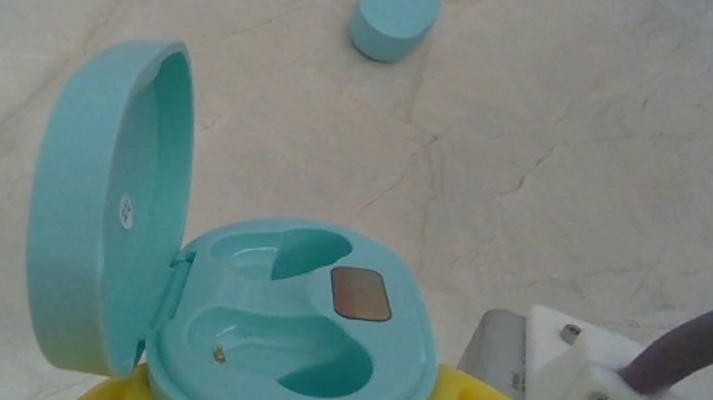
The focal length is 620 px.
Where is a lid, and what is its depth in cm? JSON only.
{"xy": [93, 178], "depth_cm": 6.2}
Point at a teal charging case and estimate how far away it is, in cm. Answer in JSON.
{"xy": [283, 328], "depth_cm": 8.7}
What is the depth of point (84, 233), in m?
0.06
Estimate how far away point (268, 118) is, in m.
0.32
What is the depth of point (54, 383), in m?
0.23
